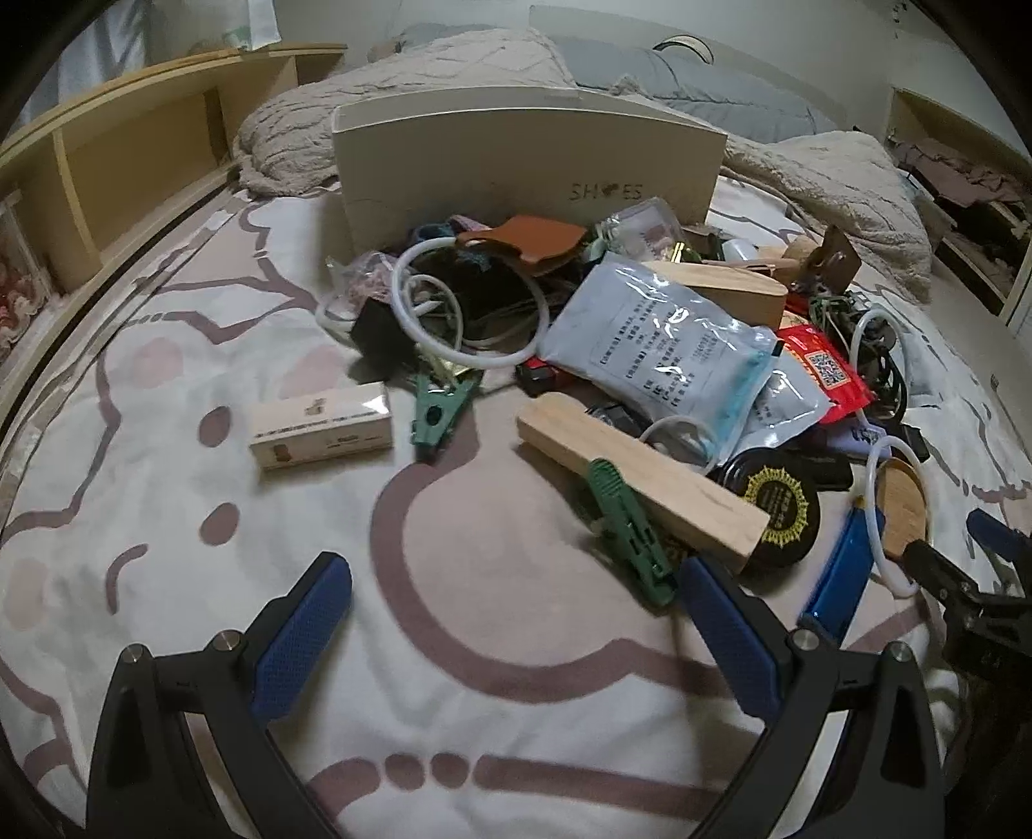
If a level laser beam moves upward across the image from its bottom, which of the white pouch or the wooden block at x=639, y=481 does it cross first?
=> The wooden block
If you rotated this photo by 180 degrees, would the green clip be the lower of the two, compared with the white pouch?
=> No
